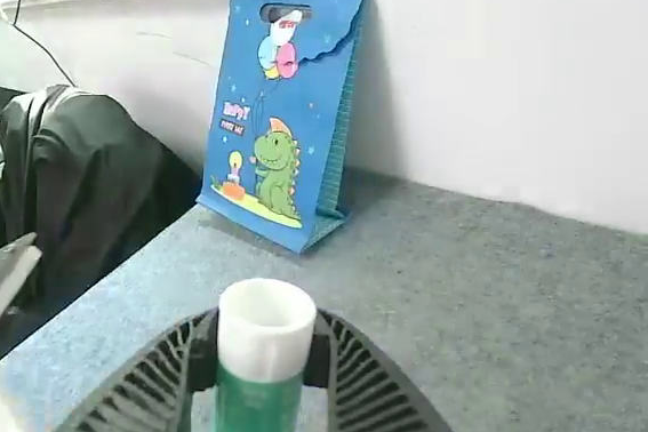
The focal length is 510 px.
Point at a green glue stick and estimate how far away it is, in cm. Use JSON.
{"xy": [257, 394], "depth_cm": 11.4}
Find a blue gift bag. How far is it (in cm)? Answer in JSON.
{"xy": [289, 109], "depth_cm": 54.5}
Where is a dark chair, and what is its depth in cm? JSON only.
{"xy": [64, 176], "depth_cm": 75.9}
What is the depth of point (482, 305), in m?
0.43
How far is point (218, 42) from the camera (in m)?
0.68
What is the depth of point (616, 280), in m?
0.41
